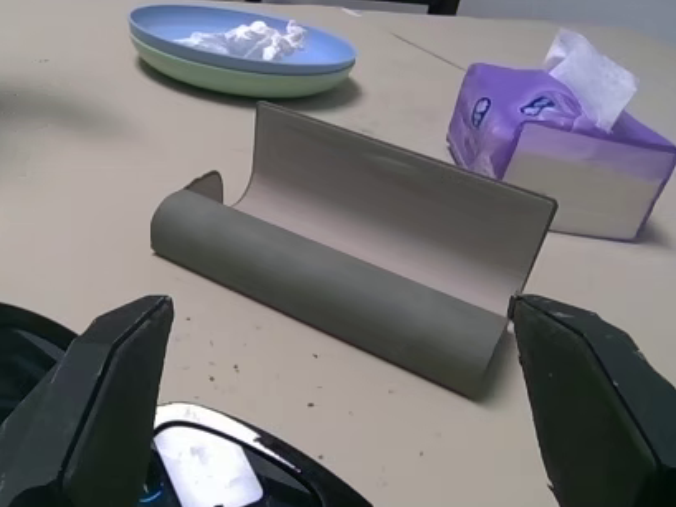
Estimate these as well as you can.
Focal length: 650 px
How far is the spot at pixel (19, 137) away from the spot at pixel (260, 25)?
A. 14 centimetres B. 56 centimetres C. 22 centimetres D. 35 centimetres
C
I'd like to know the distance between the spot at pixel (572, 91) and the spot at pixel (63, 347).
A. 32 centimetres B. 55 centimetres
A
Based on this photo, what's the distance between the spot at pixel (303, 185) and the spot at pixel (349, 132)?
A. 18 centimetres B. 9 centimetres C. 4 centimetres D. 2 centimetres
C
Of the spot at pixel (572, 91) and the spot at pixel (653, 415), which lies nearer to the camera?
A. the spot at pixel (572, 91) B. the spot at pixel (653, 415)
B
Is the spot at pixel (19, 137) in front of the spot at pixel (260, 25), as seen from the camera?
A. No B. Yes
B
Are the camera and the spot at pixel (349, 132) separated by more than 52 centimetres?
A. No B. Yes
A
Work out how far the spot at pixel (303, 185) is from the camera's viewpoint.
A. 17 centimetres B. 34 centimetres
B
